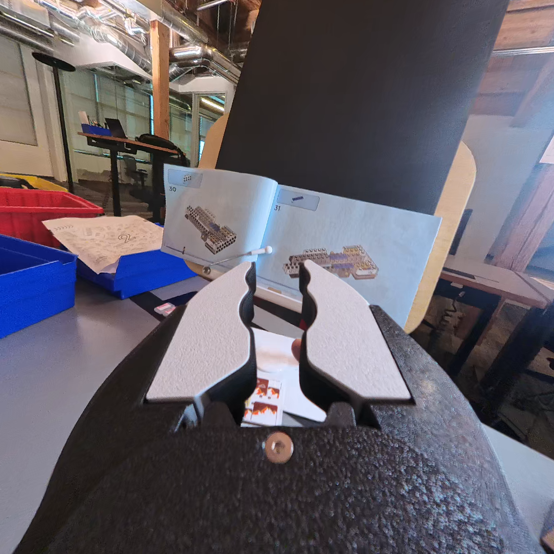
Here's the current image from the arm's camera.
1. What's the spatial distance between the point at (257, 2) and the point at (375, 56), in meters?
About 4.930 m, straight-line.
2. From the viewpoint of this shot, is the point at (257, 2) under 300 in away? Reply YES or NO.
YES
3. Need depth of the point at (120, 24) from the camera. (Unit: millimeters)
Roughly 3671 mm from the viewpoint.
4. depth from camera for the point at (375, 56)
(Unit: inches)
10.9 in or so.
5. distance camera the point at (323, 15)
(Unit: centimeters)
Roughly 29.5 cm.
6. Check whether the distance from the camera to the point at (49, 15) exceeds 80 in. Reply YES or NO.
YES
